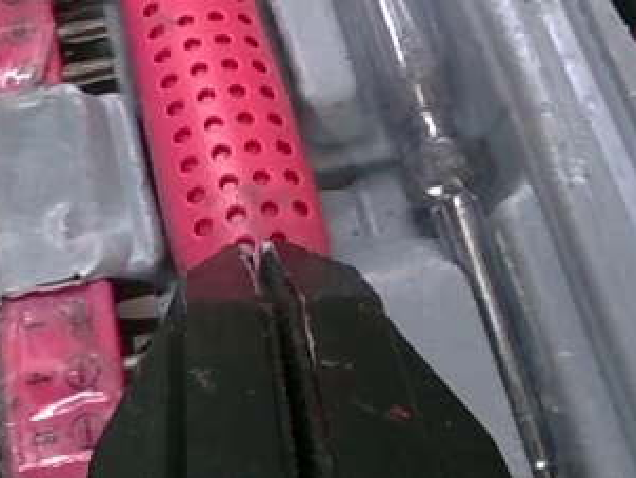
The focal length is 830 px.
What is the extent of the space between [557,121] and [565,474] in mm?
46

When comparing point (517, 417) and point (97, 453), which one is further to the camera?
point (517, 417)

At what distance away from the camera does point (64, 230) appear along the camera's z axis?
0.112m

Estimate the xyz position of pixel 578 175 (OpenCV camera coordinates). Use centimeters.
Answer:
(3.4, -0.9, 11.5)

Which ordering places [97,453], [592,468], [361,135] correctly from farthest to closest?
[361,135] > [592,468] > [97,453]

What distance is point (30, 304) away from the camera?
0.108 m

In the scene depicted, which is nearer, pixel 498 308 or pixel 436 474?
pixel 436 474

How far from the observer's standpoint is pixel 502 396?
0.360ft

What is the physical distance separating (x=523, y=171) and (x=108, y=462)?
75 mm

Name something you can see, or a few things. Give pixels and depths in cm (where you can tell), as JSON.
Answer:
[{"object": "pink bit strip", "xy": [9, 13], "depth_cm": 12.3}, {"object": "pink perforated handle", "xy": [192, 53], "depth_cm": 12.1}, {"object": "clear tester screwdriver", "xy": [409, 97]}]

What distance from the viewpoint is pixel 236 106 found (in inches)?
4.67

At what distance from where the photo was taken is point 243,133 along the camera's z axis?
117 mm

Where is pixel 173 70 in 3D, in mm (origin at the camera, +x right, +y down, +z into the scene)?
(-22, -25, 121)

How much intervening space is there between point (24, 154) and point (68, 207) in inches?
0.41

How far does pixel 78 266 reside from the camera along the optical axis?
0.110 metres

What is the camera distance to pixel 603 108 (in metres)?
0.119

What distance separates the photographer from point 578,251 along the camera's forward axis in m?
0.112
